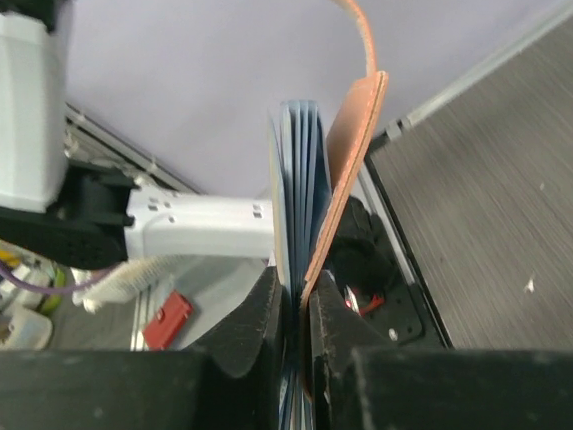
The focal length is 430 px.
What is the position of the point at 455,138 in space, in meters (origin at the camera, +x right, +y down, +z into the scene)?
(0.238, -0.107, 0.599)

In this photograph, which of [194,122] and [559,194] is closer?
[559,194]

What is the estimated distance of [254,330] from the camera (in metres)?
0.09

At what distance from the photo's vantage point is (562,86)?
0.53 m

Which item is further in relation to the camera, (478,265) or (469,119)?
(469,119)

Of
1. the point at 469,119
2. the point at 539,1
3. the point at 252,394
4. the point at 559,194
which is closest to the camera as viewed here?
the point at 252,394

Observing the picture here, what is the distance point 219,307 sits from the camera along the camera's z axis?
0.76 meters

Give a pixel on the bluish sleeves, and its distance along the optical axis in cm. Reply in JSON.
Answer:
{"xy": [295, 179], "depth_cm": 11.3}

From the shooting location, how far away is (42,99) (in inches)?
12.43

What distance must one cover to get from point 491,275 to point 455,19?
41.0 centimetres

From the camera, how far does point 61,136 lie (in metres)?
0.36

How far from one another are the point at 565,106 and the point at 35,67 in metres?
0.55

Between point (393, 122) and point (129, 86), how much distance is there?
16.93 inches

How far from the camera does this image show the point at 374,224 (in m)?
0.61

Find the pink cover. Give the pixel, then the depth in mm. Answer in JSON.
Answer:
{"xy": [351, 144], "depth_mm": 111}

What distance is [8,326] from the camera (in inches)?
121.46

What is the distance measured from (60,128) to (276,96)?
0.42 m

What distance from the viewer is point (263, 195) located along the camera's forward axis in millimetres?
860

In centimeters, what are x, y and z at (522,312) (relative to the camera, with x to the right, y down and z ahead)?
(24.0, 9.9, 42.5)
